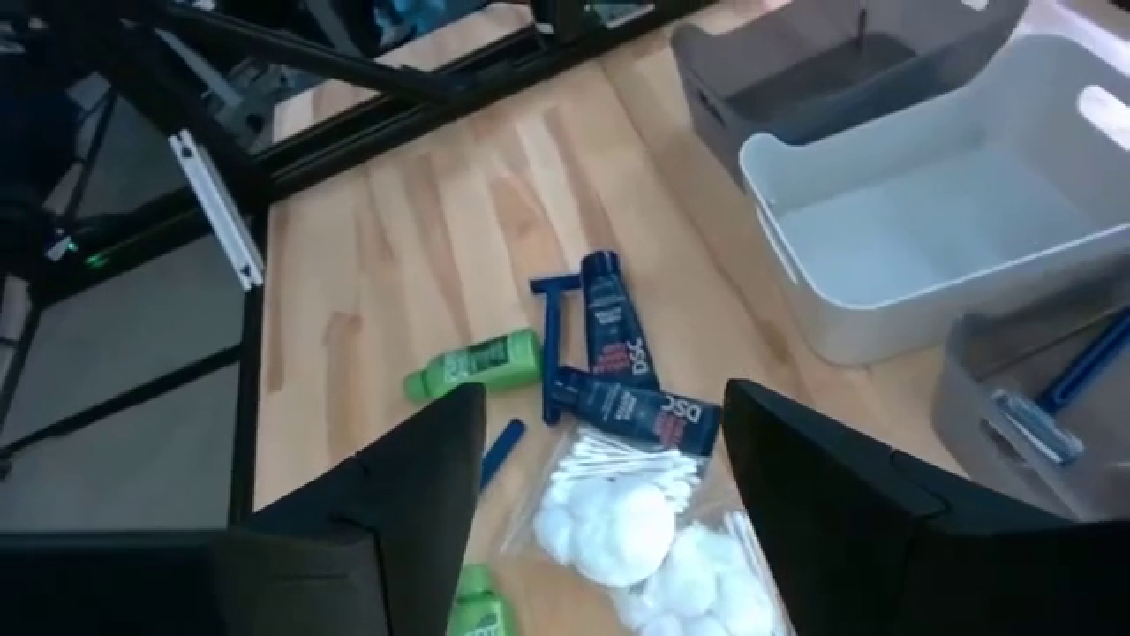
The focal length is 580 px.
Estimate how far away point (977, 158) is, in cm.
38.5
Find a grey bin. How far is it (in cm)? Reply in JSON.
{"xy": [786, 78], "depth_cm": 47.4}
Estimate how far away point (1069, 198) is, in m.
0.348
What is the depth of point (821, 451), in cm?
8.2
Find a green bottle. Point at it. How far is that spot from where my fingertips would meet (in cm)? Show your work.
Where the fingertips would meet: at (617, 414), depth: about 10.9 cm
Green bottle: at (500, 363), depth: about 38.6 cm
Forward = object depth - fingertip depth = 38.6 - 10.9 = 27.7 cm
Right of the fingertips: about -5.1 cm
Down from the fingertips: about 1.3 cm
Distance = sqrt(forward^2 + right^2 + down^2) = sqrt(27.7^2 + (-5.1)^2 + 1.3^2) = 28.2 cm
